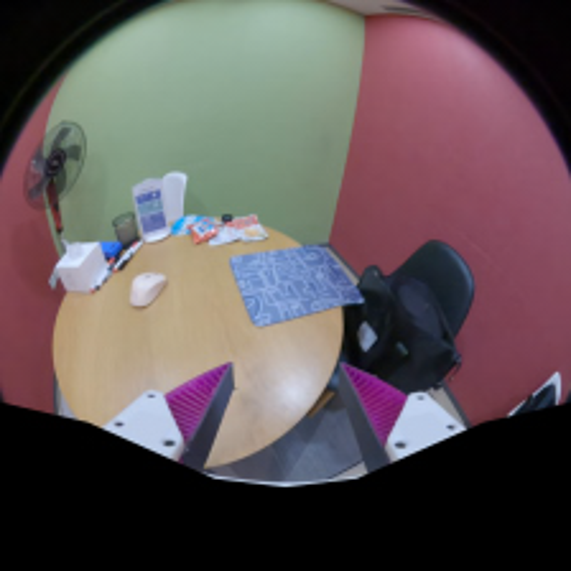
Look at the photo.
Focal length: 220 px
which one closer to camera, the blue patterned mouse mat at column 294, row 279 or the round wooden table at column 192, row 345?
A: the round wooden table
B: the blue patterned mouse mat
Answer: A
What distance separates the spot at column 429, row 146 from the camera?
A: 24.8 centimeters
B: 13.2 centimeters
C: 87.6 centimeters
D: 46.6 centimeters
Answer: C
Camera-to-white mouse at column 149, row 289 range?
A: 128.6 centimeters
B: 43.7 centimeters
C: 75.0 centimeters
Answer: B
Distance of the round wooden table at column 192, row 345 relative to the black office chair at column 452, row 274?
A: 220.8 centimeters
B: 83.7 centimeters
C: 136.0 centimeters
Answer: B
